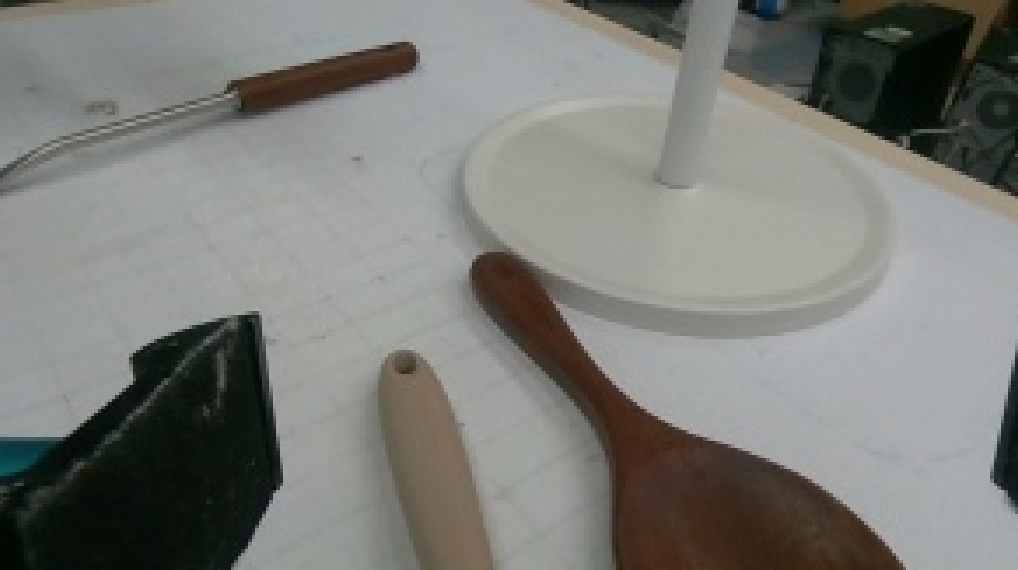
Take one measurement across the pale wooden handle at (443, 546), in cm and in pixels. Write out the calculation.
Actual span: about 1.8 cm
Endpoints: (417, 554), (484, 535)
Apparent span = sqrt((484 - 417)^2 + (554 - 535)^2) = 70 px
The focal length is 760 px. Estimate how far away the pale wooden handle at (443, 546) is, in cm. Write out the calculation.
Depth = focal length * actual span / apparent span = 760 * 1.8 / 70 = 19.5 cm
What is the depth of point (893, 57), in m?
1.49
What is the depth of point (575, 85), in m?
0.49
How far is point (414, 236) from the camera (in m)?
0.34
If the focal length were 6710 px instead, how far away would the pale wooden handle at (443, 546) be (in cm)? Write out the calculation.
Depth = focal length * actual span / apparent span = 6710 * 1.8 / 70 = 172.5 cm
